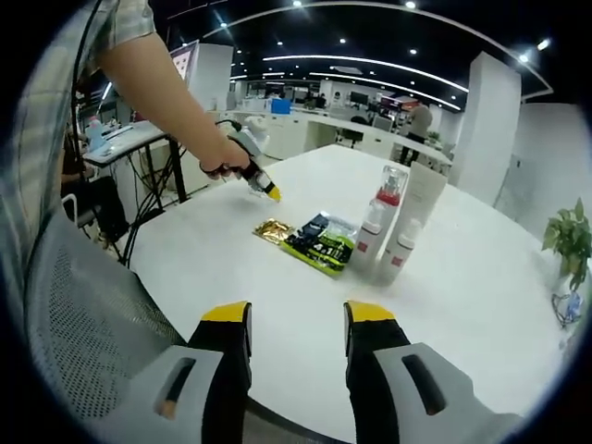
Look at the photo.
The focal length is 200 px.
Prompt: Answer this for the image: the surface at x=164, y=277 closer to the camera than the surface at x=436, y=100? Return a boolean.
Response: true

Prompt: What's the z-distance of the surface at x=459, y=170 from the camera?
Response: 6.4 feet

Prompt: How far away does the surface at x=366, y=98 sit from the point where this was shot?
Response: 14.3 feet

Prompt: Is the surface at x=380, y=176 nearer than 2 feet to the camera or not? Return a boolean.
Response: false

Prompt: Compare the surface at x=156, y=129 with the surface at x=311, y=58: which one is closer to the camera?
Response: the surface at x=156, y=129

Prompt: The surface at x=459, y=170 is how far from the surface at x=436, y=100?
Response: 12.9 feet

